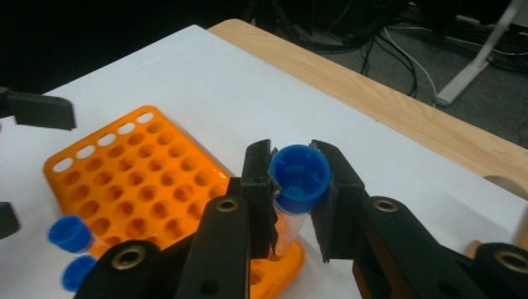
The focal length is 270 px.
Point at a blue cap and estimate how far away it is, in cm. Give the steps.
Position in the image: (299, 168)
Opposite edges: (294, 145), (308, 211)
Span in the image = √((308 - 294)² + (211 - 145)²) = 67 px
Physical span ≈ 2.2 cm
Distance = focal length · physical span / span in the image = 270 · 2.2 / 67 = 8.9 cm
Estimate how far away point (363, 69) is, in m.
1.457
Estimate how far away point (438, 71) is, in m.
1.407
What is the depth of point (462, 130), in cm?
35.1
